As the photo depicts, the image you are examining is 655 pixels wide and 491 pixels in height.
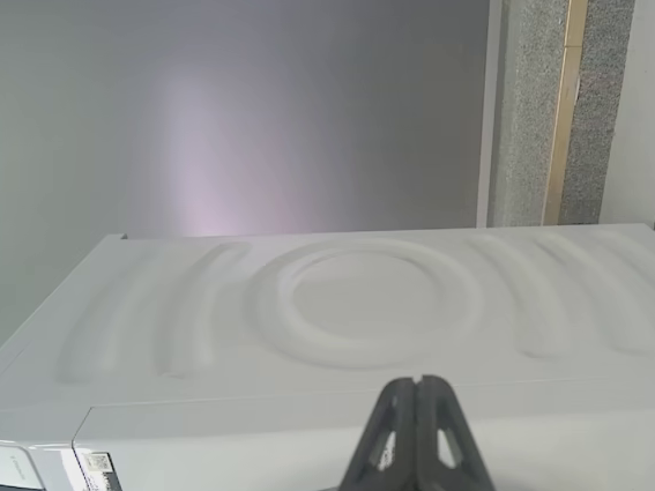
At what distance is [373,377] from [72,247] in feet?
3.434

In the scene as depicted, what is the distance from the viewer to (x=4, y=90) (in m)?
1.263

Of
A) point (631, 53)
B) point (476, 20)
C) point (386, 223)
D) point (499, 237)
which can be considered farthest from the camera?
point (386, 223)

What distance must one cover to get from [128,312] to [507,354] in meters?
0.420

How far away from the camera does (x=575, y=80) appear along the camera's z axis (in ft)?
3.077

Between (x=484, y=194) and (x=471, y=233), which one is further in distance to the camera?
(x=484, y=194)

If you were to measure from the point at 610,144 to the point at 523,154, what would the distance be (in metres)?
0.172

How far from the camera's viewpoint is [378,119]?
1256 millimetres

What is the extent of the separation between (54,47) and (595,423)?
120.6 cm

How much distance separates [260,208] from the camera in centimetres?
133.0

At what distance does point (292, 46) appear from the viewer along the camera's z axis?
1.216 m

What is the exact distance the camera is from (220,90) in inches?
49.15

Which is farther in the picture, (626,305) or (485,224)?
(485,224)

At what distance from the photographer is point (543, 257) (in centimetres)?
72.8

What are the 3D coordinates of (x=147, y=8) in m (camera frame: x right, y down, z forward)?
(-0.337, -0.449, 1.202)

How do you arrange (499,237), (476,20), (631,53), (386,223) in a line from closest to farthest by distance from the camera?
(499,237) < (631,53) < (476,20) < (386,223)

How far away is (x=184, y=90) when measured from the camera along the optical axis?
1.251 metres

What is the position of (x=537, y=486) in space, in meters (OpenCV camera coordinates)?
(0.191, 0.221, 0.480)

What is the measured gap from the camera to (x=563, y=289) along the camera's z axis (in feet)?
2.109

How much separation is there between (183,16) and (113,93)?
209mm

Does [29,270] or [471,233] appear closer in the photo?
[471,233]

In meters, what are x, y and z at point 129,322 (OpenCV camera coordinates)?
(-0.210, 0.085, 0.648)

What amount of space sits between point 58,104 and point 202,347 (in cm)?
87.7
